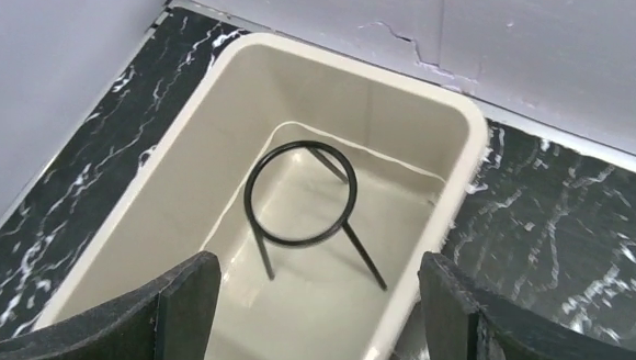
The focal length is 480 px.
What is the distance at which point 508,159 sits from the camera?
1.465 ft

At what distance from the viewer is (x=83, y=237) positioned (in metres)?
0.51

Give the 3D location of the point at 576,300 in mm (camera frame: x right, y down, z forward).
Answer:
(216, 100, 381)

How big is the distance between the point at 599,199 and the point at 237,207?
1.082 ft

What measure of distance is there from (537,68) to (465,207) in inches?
5.53

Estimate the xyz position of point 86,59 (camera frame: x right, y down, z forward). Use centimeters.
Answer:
(-29.0, -14.9, 61.5)

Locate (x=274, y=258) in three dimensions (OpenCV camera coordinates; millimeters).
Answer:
(-41, 75, 452)

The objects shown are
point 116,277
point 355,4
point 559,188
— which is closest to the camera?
point 116,277

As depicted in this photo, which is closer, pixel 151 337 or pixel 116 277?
pixel 151 337

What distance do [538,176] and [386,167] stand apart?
0.14m

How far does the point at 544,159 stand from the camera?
43.9cm

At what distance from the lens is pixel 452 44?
18.01 inches

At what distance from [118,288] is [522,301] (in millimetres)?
324

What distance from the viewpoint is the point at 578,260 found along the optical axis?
0.39 metres

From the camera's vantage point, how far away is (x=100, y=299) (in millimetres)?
344

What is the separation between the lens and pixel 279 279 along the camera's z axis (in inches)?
17.42

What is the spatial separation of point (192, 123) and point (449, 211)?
0.20 metres

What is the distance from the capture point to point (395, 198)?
17.75 inches

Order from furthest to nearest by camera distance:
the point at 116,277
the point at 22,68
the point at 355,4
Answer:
the point at 22,68, the point at 355,4, the point at 116,277

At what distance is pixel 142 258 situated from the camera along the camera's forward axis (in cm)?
36.8

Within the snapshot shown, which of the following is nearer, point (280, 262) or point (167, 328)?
point (167, 328)

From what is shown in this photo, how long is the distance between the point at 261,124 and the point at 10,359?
15.16 inches
